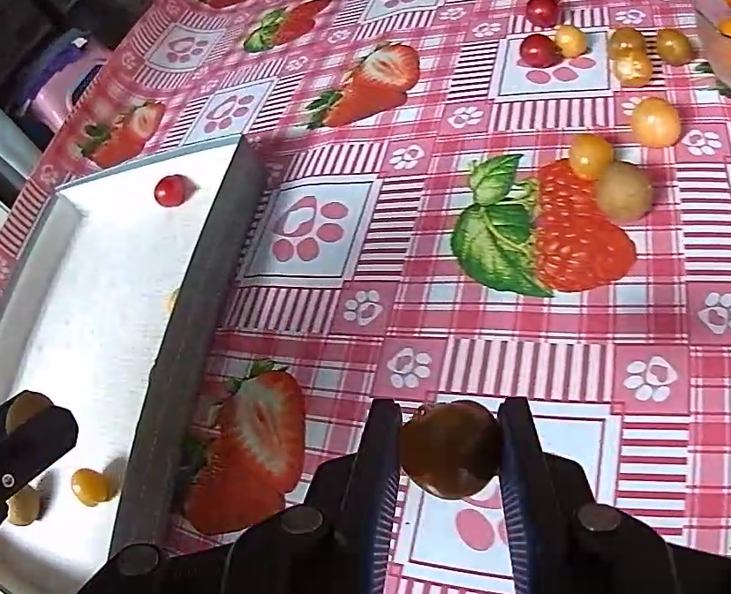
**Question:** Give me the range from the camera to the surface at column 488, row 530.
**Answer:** 17.8 centimetres

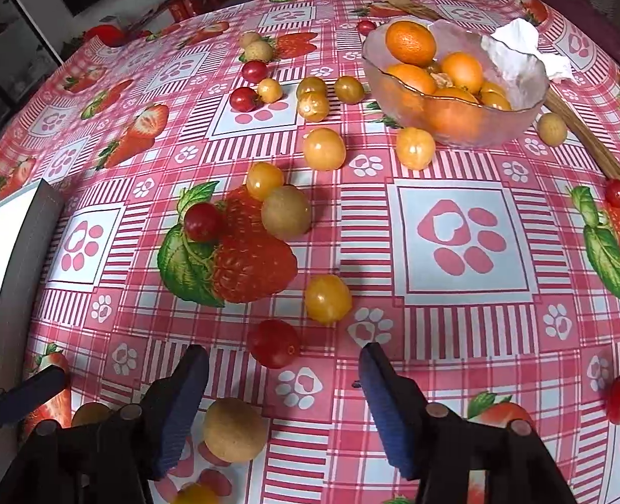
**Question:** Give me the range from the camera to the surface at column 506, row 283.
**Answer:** 12.8 centimetres

